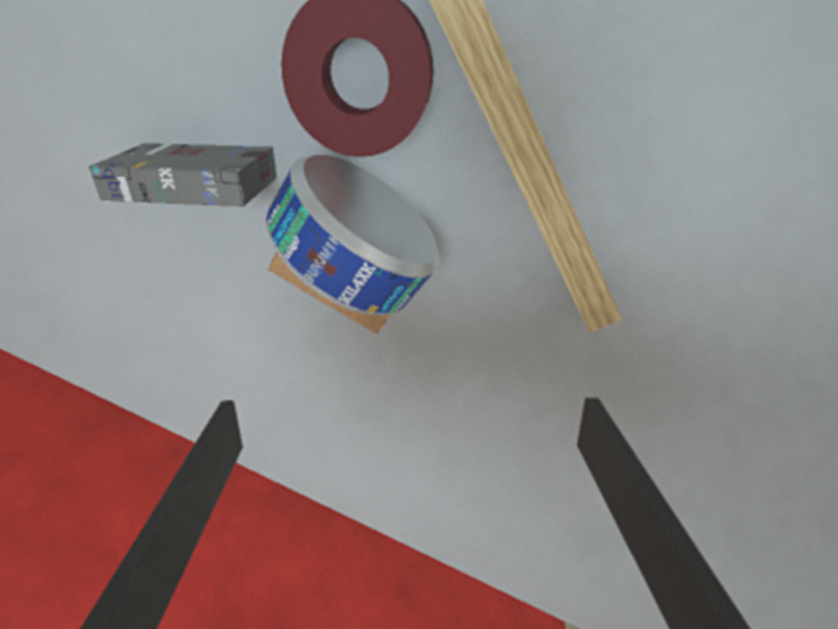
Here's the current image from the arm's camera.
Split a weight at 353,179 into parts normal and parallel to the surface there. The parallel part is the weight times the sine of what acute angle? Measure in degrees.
90°
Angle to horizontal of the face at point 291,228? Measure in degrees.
38°
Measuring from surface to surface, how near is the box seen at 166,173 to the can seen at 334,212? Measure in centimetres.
1 centimeter
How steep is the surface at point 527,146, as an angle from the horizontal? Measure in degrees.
0°
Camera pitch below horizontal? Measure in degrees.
59°
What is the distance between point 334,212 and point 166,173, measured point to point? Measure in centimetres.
9 centimeters
